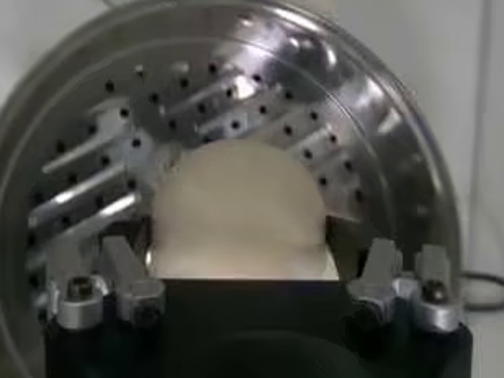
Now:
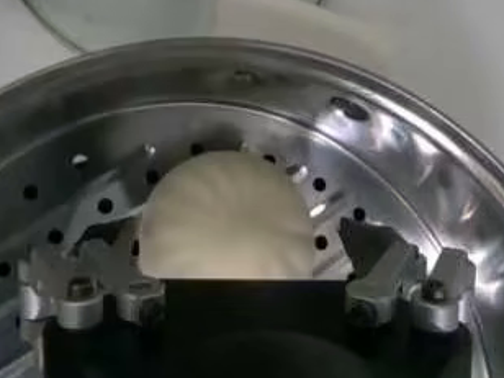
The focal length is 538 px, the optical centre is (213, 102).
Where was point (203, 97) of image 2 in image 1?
[217, 31]
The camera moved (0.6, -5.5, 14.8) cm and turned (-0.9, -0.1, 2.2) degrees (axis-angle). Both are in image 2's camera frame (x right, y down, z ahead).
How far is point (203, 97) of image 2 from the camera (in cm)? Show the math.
Same point in image 1: (217, 31)
Lens distortion: small
Corrected for the turn = (217, 31) rotated by (0.9, 0.1, -2.2) degrees = (215, 22)
Parallax in y = 22 - 97 = -75 px
Pixels from centre = 22 - 102 = -80 px
Depth = (focal length * move down - pixels from centre * move ahead) / parallax = (538 * (-5.5) - (-80) * 14.8) / (-75) = (-2959 - (-1184)) / (-75) = -1775 / (-75) = 23.7 cm
